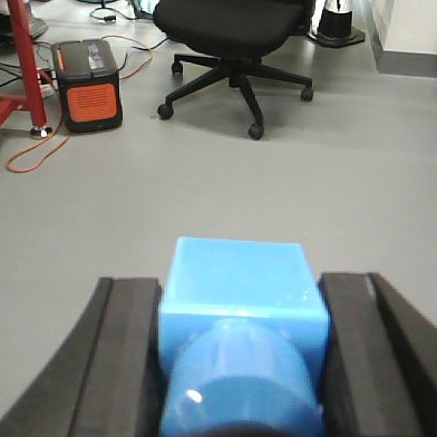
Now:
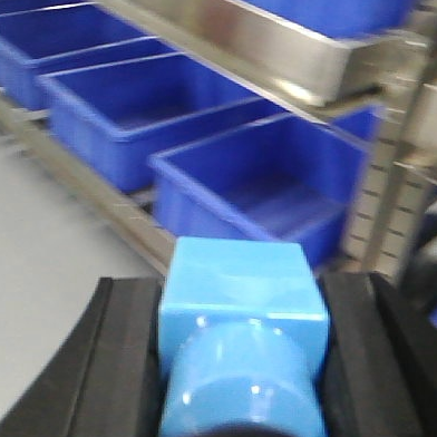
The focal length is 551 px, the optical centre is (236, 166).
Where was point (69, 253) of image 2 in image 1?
[137, 203]
